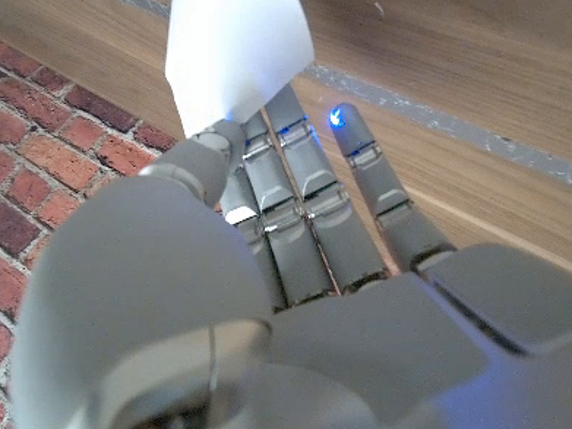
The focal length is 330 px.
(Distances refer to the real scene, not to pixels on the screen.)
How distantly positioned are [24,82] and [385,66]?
0.764m

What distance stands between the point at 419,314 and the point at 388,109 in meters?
0.256

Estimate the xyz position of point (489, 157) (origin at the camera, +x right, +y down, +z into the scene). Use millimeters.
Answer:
(162, -42, 281)

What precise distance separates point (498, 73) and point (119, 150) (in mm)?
578

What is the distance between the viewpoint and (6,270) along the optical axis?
49.1cm

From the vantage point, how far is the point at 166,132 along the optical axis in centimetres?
59.2

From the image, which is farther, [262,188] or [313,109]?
[313,109]

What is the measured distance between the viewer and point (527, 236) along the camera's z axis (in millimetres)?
329

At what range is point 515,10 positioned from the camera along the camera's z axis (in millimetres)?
198

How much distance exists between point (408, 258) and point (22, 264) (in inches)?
24.29

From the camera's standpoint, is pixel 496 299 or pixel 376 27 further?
pixel 376 27

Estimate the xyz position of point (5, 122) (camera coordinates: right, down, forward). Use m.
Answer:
(-0.573, -0.173, 0.607)

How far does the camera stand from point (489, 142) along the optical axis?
0.892 feet

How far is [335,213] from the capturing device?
0.121 meters

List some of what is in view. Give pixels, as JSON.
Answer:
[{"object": "paper", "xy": [237, 31]}]

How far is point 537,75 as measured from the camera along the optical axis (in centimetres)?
21.8

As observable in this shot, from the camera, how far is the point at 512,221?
0.323 m

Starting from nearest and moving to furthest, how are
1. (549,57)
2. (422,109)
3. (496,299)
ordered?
(496,299)
(549,57)
(422,109)
